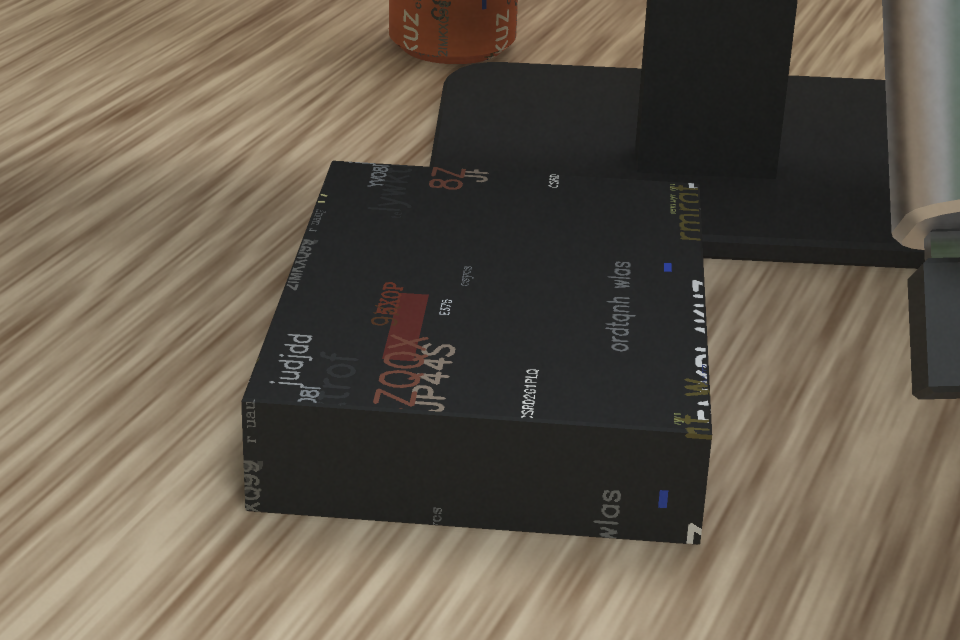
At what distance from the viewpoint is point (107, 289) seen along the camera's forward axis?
2.129 ft

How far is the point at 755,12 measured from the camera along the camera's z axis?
0.69 m

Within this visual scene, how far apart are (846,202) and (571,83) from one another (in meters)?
0.15

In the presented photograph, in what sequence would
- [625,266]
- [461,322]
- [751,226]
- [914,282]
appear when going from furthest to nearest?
[751,226] → [625,266] → [461,322] → [914,282]

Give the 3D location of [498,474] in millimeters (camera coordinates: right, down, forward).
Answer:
(5, 44, 519)

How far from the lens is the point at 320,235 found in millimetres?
605

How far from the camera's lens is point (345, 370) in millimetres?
530

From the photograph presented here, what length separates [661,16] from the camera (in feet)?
2.28

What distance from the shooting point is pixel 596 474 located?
1.694ft

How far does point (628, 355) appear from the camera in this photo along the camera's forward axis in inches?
21.35

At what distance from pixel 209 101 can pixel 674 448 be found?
1.192ft

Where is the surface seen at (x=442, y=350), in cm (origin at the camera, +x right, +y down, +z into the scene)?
(-1.1, 0.9, 54.1)

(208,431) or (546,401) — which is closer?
(546,401)

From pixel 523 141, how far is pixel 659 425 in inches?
10.37

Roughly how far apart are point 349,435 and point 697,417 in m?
0.10

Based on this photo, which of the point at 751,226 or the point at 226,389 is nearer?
the point at 226,389

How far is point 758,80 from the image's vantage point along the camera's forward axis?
70.5cm
